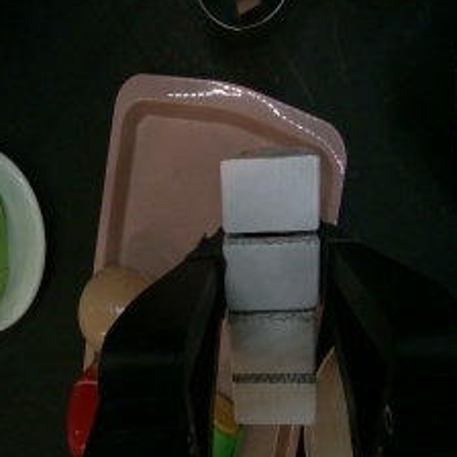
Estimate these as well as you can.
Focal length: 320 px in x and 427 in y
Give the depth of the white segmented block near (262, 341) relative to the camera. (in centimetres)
12 cm, roughly.

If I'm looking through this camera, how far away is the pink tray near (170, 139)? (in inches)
Its depth is about 8 in.

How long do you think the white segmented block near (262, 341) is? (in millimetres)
Somewhere around 30 mm.

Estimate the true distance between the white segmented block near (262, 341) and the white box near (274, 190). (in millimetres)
Around 41 mm.

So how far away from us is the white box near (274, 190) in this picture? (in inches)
4 in from the camera.

